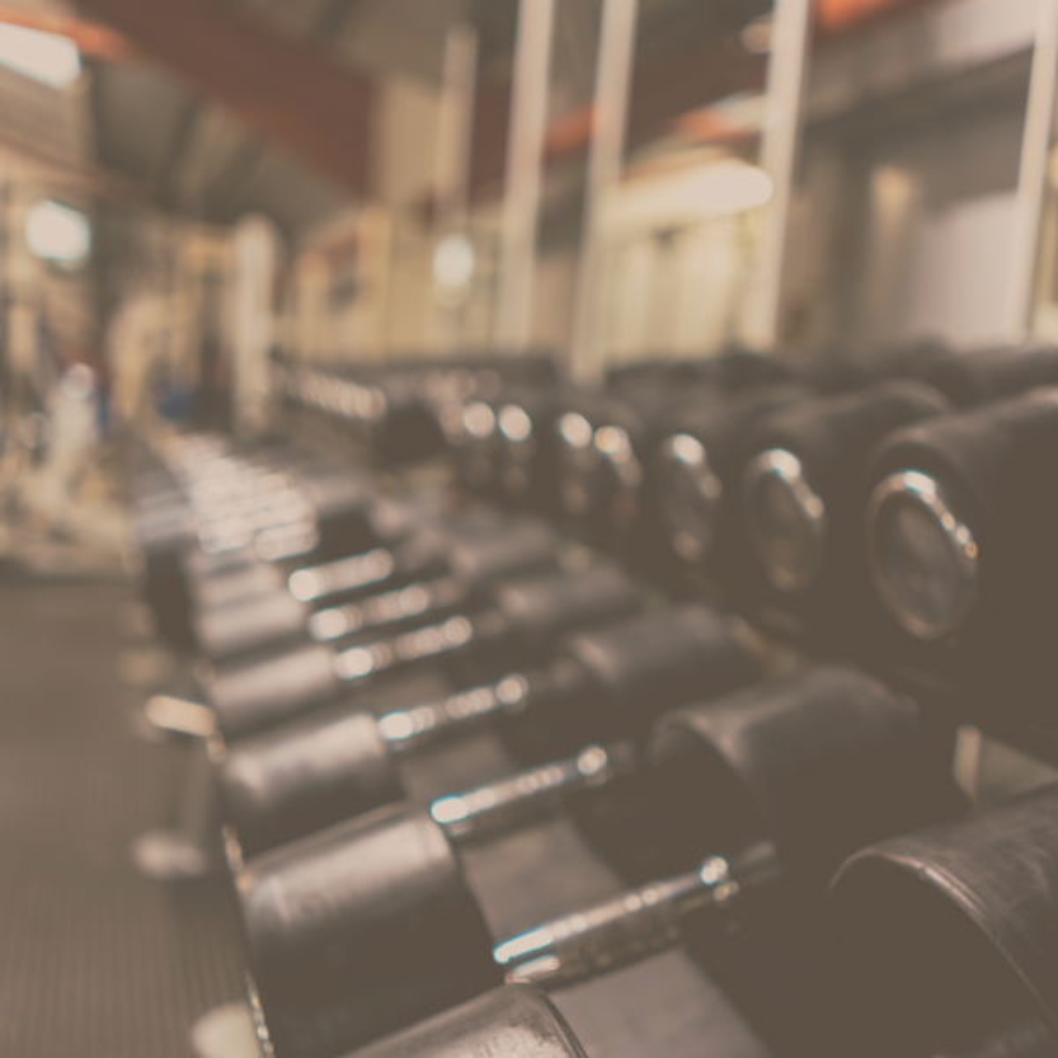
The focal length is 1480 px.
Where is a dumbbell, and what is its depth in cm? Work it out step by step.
Pixel: (713, 806)
Opposite edges: (253, 976), (930, 748)
Apparent size = sqrt((930 - 253)**2 + (976 - 748)**2) = 714 px
Actual size ~ 31.7 cm
Distance from the camera = focal length * actual size / apparent size = 1480 * 31.7 / 714 = 65.7 cm
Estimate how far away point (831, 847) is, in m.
0.642
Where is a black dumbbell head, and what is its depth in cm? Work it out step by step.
Pixel: (810, 766)
Opposite edges: (651, 748), (954, 787)
Apparent size = sqrt((954 - 651)**2 + (787 - 748)**2) = 305 px
Actual size ~ 13.6 cm
Distance from the camera = focal length * actual size / apparent size = 1480 * 13.6 / 305 = 66.0 cm
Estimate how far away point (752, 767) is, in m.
0.644
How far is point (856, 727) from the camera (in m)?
0.674
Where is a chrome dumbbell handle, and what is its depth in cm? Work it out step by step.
Pixel: (630, 924)
Opposite edges: (506, 974), (774, 861)
Apparent size = sqrt((774 - 506)**2 + (974 - 861)**2) = 291 px
Actual size ~ 13.4 cm
Distance from the camera = focal length * actual size / apparent size = 1480 * 13.4 / 291 = 68.2 cm
